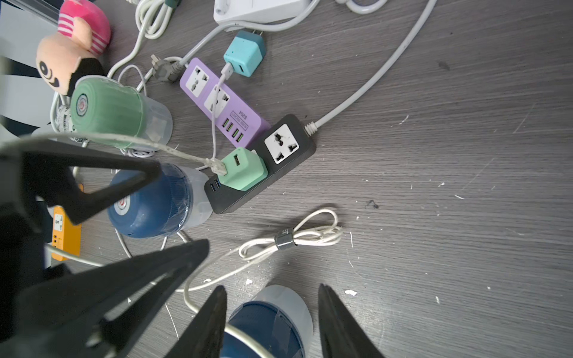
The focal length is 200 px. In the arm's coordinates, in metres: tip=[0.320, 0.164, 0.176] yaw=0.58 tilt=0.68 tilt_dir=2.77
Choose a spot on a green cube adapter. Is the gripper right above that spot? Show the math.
Green cube adapter: at (245, 166)
Going straight down, the gripper lands at: (332, 238)
Error right in the picture ≈ -0.073 m
Error up in the picture ≈ 0.072 m
Picture right, in the arm's axes = (cos(yaw), sin(yaw)) = (cos(0.58), sin(0.58)) = (0.836, 0.548)
Picture up, in the arm's axes = (-sin(yaw), cos(yaw)) = (-0.548, 0.836)
Move = error right * picture right + error up * picture up = -0.073 * (0.836, 0.548) + 0.072 * (-0.548, 0.836) = (-0.100, 0.020) m
New position = tip + move = (0.320, 0.164) + (-0.100, 0.020) = (0.220, 0.184) m
Length of the move = sqrt((-0.100)^2 + 0.020^2) = 0.102 m
Lined up (within 0.02 m)? 0.102 >= 0.02, so no
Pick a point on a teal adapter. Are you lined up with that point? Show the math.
Teal adapter: at (245, 52)
Going straight down, the gripper lands at: (332, 238)
Error right in the picture ≈ -0.103 m
Error up in the picture ≈ 0.217 m
Picture right, in the arm's axes = (cos(yaw), sin(yaw)) = (cos(0.58), sin(0.58)) = (0.836, 0.548)
Picture up, in the arm's axes = (-sin(yaw), cos(yaw)) = (-0.548, 0.836)
Move = error right * picture right + error up * picture up = -0.103 * (0.836, 0.548) + 0.217 * (-0.548, 0.836) = (-0.205, 0.125) m
New position = tip + move = (0.320, 0.164) + (-0.205, 0.125) = (0.115, 0.289) m
Length of the move = sqrt((-0.205)^2 + 0.125^2) = 0.240 m
Lined up (within 0.02 m)? 0.240 >= 0.02, so no
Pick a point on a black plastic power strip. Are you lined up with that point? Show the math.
Black plastic power strip: at (227, 199)
Going straight down, the gripper lands at: (332, 238)
Error right in the picture ≈ -0.113 m
Error up in the picture ≈ 0.039 m
Picture right, in the arm's axes = (cos(yaw), sin(yaw)) = (cos(0.58), sin(0.58)) = (0.836, 0.548)
Picture up, in the arm's axes = (-sin(yaw), cos(yaw)) = (-0.548, 0.836)
Move = error right * picture right + error up * picture up = -0.113 * (0.836, 0.548) + 0.039 * (-0.548, 0.836) = (-0.116, -0.029) m
New position = tip + move = (0.320, 0.164) + (-0.116, -0.029) = (0.204, 0.135) m
Length of the move = sqrt((-0.116)^2 + (-0.029)^2) = 0.120 m
Lined up (within 0.02 m)? 0.120 >= 0.02, so no
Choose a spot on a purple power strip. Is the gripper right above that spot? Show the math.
Purple power strip: at (237, 117)
Going straight down, the gripper lands at: (332, 238)
Error right in the picture ≈ -0.116 m
Error up in the picture ≈ 0.140 m
Picture right, in the arm's axes = (cos(yaw), sin(yaw)) = (cos(0.58), sin(0.58)) = (0.836, 0.548)
Picture up, in the arm's axes = (-sin(yaw), cos(yaw)) = (-0.548, 0.836)
Move = error right * picture right + error up * picture up = -0.116 * (0.836, 0.548) + 0.140 * (-0.548, 0.836) = (-0.174, 0.053) m
New position = tip + move = (0.320, 0.164) + (-0.174, 0.053) = (0.146, 0.217) m
Length of the move = sqrt((-0.174)^2 + 0.053^2) = 0.182 m
Lined up (within 0.02 m)? 0.182 >= 0.02, so no
